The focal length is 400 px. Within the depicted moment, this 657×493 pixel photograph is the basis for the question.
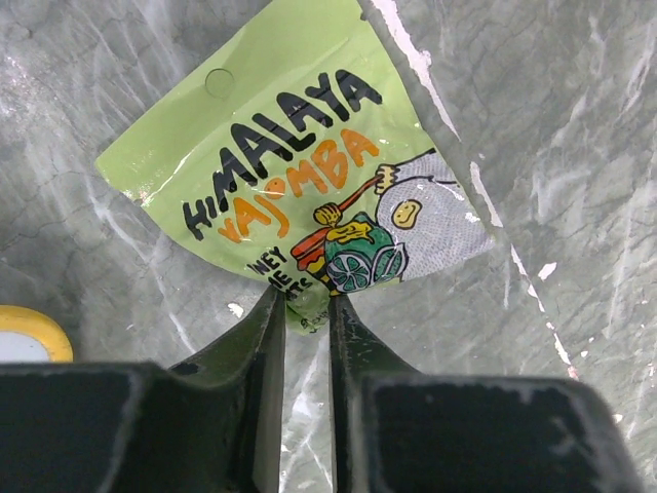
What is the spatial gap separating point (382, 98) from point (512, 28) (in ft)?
0.152

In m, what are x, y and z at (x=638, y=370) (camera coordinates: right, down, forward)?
(0.162, 0.063, 0.207)

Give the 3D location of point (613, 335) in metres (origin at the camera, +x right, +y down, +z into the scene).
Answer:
(0.138, 0.042, 0.193)

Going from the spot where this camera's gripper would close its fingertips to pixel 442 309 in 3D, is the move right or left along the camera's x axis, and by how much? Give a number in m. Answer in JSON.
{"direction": "right", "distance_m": 0.047}

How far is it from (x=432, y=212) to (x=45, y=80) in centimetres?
12.1

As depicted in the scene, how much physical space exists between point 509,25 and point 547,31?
0.013 metres

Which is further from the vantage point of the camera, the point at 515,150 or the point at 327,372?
the point at 515,150

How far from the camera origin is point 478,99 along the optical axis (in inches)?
5.17

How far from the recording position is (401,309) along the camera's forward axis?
0.541 ft

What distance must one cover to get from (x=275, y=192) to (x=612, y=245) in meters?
0.143

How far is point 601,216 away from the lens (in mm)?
160

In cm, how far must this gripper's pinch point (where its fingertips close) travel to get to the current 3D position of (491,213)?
6.9

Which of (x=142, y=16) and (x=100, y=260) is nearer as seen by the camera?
(x=142, y=16)

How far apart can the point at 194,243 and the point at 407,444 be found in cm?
11.5

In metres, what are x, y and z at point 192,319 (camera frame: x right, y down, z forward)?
(-0.051, 0.027, 0.152)

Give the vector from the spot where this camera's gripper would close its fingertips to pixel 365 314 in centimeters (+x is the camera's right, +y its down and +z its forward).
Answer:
(1.4, 0.8, 1.4)

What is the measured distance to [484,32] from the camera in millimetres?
122

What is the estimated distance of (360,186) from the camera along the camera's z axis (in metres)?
0.129

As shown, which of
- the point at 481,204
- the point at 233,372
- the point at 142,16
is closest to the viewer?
the point at 233,372

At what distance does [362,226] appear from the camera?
13.2 cm

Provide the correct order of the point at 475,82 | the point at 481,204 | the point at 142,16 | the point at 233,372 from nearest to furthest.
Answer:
the point at 233,372 < the point at 142,16 < the point at 475,82 < the point at 481,204

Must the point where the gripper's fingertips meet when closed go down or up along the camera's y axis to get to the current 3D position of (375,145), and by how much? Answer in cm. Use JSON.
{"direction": "up", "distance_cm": 5.1}

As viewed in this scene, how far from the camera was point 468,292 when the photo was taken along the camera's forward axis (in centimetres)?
16.7

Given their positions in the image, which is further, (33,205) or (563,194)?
(563,194)

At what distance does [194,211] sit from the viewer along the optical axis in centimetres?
12.8

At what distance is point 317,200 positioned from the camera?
0.129 m
